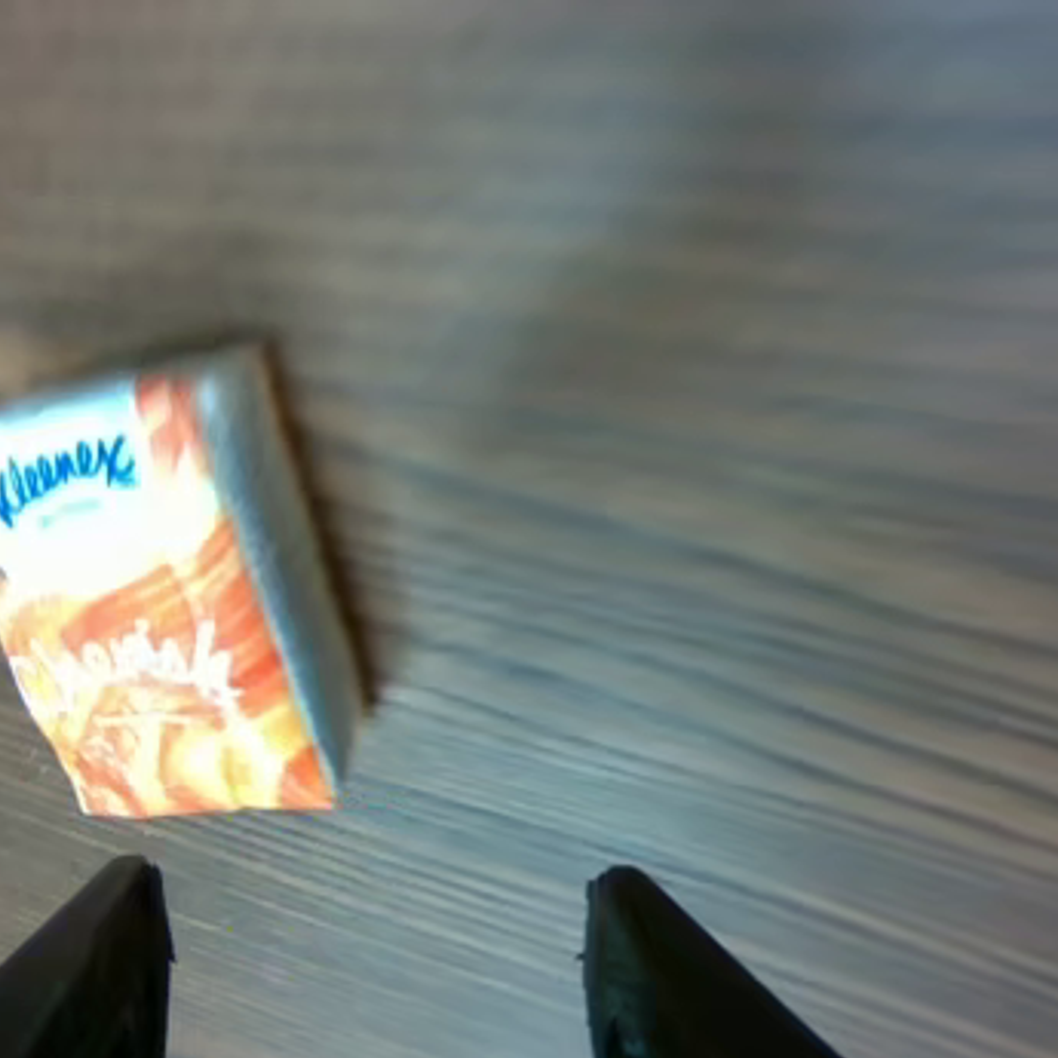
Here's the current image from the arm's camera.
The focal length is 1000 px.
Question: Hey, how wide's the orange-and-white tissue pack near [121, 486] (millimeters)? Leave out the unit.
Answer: 53

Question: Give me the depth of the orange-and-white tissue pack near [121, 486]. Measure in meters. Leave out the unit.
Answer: 0.149

